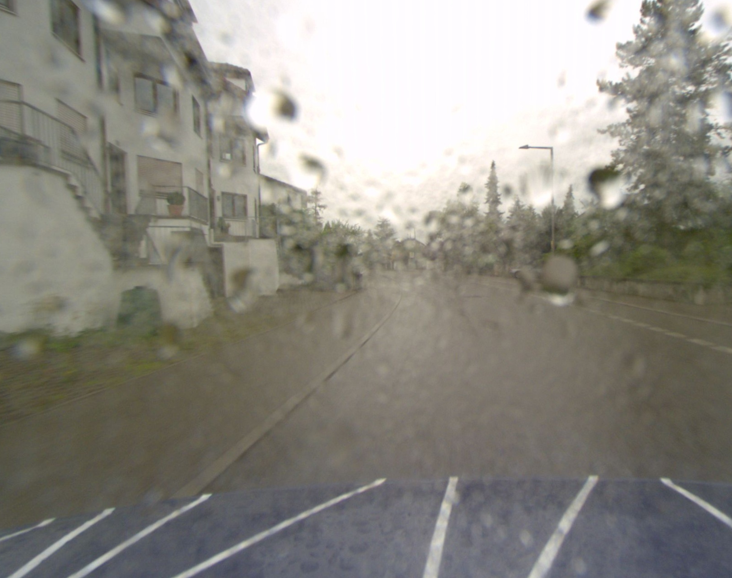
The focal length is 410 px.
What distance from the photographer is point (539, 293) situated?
18960mm

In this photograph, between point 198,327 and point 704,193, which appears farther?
point 704,193

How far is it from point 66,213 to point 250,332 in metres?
4.21

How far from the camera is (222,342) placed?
9.80m

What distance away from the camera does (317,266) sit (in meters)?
25.2

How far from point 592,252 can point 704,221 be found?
226 inches

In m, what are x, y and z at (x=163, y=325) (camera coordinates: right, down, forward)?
(-4.60, 0.85, 11.24)

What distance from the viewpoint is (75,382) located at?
6084 mm

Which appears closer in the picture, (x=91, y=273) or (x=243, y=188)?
(x=91, y=273)

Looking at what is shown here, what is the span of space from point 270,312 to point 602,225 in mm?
18318

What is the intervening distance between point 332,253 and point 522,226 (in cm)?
1997

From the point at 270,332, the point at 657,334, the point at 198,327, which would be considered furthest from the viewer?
the point at 198,327

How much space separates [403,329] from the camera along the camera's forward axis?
36.3ft

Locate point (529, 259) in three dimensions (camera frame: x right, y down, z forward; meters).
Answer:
(15.73, -2.76, 36.83)

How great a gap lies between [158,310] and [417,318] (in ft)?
22.3

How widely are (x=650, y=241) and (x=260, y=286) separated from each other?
19.5 m

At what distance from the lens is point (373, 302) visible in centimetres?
1878

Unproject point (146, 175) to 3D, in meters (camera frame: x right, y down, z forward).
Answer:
(-7.05, -3.85, 15.74)

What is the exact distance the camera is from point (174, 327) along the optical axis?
37.0 ft

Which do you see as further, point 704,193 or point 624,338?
point 704,193

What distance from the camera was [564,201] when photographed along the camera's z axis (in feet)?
118

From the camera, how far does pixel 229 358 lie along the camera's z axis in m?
8.17

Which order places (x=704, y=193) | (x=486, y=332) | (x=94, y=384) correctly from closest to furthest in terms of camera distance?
(x=94, y=384) → (x=486, y=332) → (x=704, y=193)
